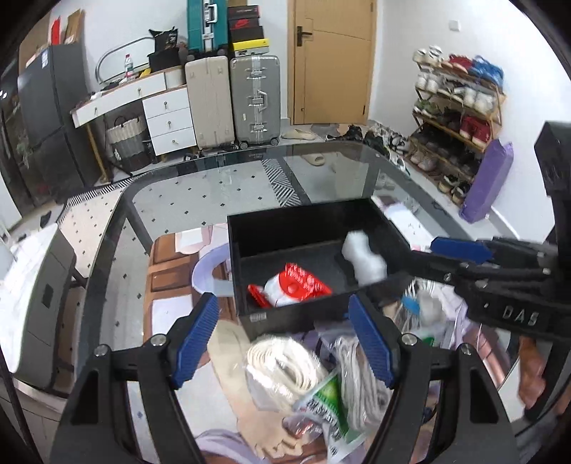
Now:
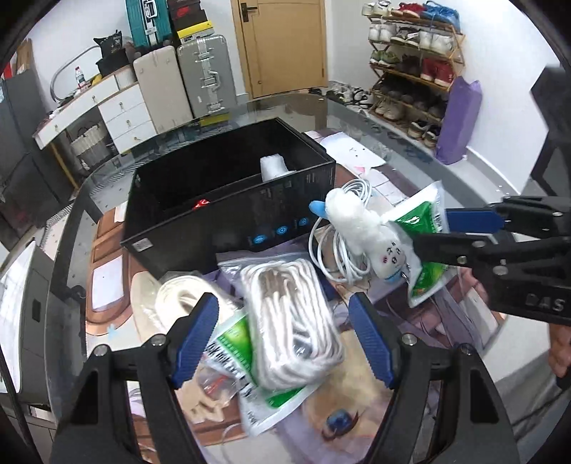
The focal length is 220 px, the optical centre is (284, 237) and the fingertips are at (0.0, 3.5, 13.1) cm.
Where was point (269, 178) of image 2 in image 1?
[358, 261]
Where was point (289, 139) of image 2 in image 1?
[376, 220]
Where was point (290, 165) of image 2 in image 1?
[372, 245]
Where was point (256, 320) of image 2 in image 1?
[353, 384]
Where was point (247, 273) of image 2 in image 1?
[344, 347]
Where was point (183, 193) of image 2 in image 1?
[264, 247]
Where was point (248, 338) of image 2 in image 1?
[338, 394]
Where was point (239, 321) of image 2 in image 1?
[330, 380]
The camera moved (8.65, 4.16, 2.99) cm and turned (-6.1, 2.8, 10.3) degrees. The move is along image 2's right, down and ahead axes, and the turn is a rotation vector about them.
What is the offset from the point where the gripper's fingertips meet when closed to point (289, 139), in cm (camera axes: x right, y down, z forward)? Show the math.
Match in image 1: (376, 220)
Lens distortion: too large to triangulate
Depth ≈ 21.6 cm
Right of the camera ≈ 0.5 cm
Down from the camera ≈ -10.4 cm
Offset = (right, down, depth) − fingertips = (0.5, -10.4, 21.6) − (0.0, 3.5, 13.1) = (0.5, -13.9, 8.5) cm
If I closed now, would that point be between the fingertips? no
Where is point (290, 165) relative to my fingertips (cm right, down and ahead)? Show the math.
Match in image 1: (372, 245)
Lens distortion: too large to triangulate
Depth ≈ 24.0 cm
Right of the camera ≈ 0.7 cm
Down from the camera ≈ -8.1 cm
Offset = (right, down, depth) − fingertips = (0.7, -8.1, 24.0) − (0.0, 3.5, 13.1) = (0.7, -11.6, 10.9) cm
If I closed now, would that point be between the fingertips? no
